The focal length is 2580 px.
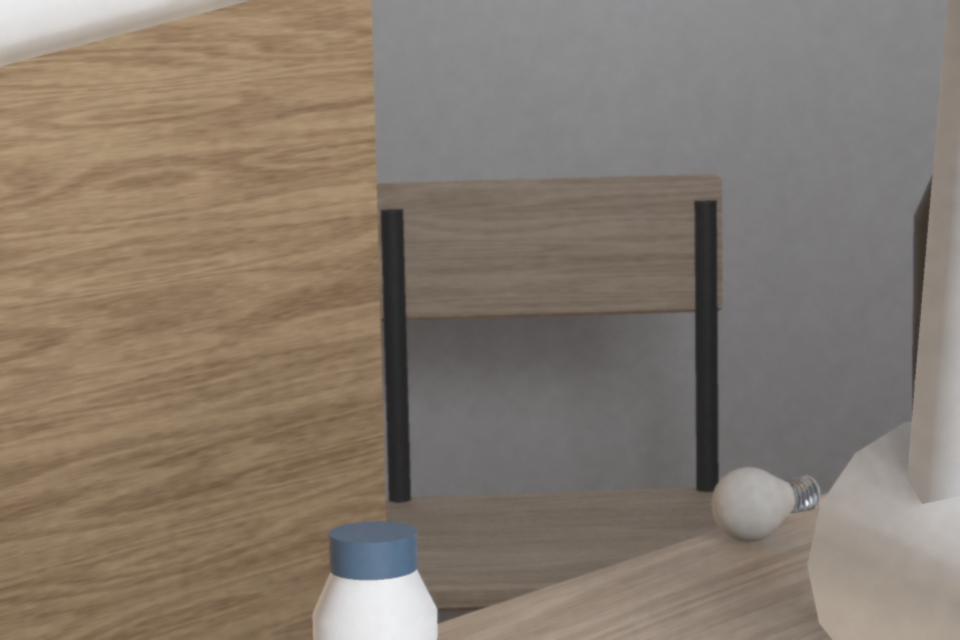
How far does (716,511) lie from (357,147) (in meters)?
0.40

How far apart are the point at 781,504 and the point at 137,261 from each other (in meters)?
0.40

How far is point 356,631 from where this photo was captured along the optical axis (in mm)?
866

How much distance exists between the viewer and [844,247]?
374.7 centimetres

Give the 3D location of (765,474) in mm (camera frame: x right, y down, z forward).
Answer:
(134, 73, 1214)

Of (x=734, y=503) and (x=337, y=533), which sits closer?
(x=337, y=533)

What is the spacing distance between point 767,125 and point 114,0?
10.512ft

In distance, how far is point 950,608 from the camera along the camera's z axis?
665 mm

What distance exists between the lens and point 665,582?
3.785ft

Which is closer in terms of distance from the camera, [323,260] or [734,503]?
[734,503]

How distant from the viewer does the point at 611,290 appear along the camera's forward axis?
123.64 inches

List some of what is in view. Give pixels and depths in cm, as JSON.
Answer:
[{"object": "bulb", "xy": [760, 502], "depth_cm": 120.4}]

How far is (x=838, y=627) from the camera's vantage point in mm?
728

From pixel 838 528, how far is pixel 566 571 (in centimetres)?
211.5

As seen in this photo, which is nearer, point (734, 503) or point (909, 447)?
point (909, 447)

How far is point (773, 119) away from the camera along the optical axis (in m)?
3.71

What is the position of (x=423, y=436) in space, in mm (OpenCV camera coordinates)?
(-82, 170, 3760)

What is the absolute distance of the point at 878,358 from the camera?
377.7cm
